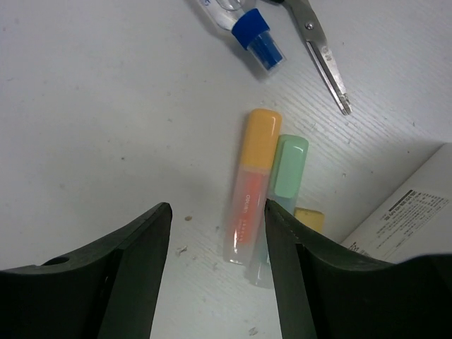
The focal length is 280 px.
[request] do i go right to grab the green highlighter at [286, 174]?
[reply] Yes
[request] Determine the axial distance between the fingertips and the scissors. Use m.
[reply] 0.13 meters
[request] Advance the TCP 0.05 meters along its approach direction: would it remain short of the orange highlighter at [264, 121]?
[reply] Yes
[request] Figure out whether the orange highlighter at [264, 121] lies left or right of the hand.
[reply] Right
[request] For alignment with the scissors, is a rightward move of the end effector required?
[reply] Yes
[request] Tell me how much farther the gripper must advance to line up with the green highlighter at [286, 174]. Use m.
[reply] 0.05 meters
